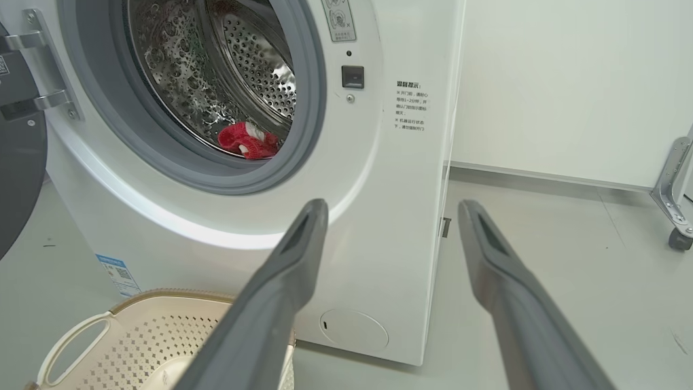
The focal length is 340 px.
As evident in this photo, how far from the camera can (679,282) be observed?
0.618 meters

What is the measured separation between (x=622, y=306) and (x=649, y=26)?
22.33 inches

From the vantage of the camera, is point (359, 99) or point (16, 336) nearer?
point (359, 99)

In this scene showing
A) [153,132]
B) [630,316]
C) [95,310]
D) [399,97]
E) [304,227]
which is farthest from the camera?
[95,310]

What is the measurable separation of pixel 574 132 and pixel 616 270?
1.109ft

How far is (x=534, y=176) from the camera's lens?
34.98 inches

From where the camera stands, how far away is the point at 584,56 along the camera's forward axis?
0.670 metres

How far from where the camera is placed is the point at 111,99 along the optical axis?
41.7 centimetres

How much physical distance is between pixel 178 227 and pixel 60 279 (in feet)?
1.480

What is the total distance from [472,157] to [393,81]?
70.6 cm

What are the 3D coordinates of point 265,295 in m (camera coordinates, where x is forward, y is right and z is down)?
(0.070, -0.016, 0.020)

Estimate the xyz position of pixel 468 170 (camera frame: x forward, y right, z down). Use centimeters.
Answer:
(103.1, 38.8, -7.8)

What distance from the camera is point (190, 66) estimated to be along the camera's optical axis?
0.646 m

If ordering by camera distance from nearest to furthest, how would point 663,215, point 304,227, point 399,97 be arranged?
point 304,227
point 399,97
point 663,215

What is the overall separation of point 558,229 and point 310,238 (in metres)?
0.879

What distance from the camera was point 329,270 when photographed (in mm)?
430

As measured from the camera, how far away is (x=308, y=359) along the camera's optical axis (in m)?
0.547

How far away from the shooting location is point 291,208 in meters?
0.418

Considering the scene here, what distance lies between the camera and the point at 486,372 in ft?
1.665

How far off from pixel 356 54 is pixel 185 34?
0.482m

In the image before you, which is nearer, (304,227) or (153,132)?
(304,227)

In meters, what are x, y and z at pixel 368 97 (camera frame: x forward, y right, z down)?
(0.306, 0.021, -0.090)

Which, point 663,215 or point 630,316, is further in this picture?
point 663,215
